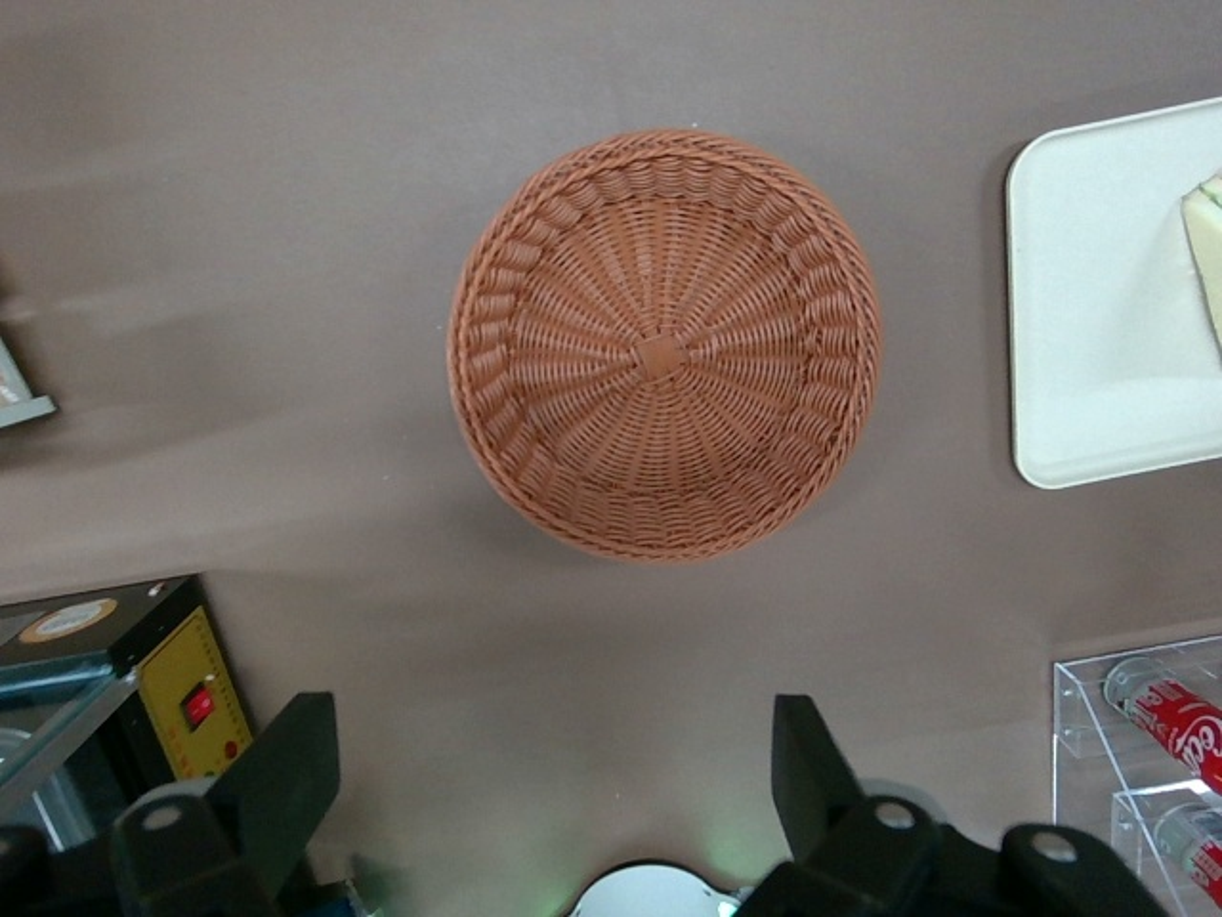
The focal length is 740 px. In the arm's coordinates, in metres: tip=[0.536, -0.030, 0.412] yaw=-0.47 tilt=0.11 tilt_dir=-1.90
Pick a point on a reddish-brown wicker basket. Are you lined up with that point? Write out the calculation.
Reddish-brown wicker basket: at (663, 329)
Going straight down, the gripper lands at: (587, 392)
Gap right in the picture ≈ 0.055 m
Gap up in the picture ≈ 0.046 m
Picture right, in the arm's axes = (cos(yaw), sin(yaw)) = (cos(-0.47), sin(-0.47)) = (0.892, -0.453)
Picture up, in the arm's axes = (-sin(yaw), cos(yaw)) = (0.453, 0.892)
Move = gap right × picture right + gap up × picture up = 0.055 × (0.892, -0.453) + 0.046 × (0.453, 0.892) = (0.070, 0.016) m
Goal = tip + move = (0.536, -0.030) + (0.070, 0.016) = (0.606, -0.014) m
Length of the move = √(0.070² + 0.016²) = 0.072 m
Lined up (within 0.02 m)? 0.072 ≥ 0.02, so no
